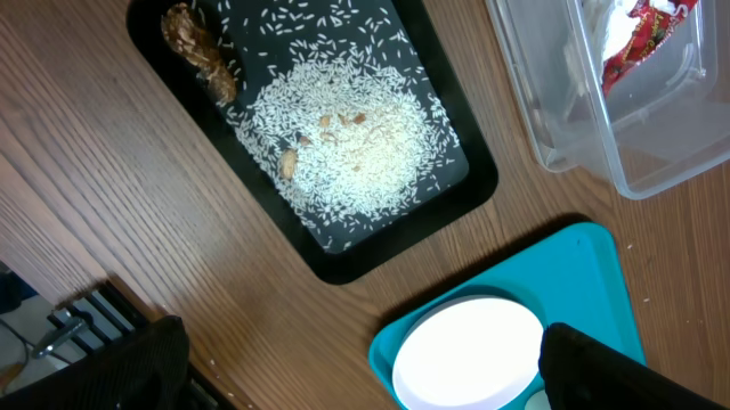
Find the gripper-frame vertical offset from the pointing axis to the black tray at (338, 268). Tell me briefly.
It's 14.7 cm down.

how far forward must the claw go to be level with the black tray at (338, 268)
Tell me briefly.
About 23.5 cm along the axis.

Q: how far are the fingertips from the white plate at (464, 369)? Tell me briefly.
About 41.8 cm straight-line.

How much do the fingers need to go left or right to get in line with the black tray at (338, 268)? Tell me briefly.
About 2.8 cm left, I think.

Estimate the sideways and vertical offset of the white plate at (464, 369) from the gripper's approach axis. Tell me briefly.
Move 12.1 cm right and 31.1 cm down.

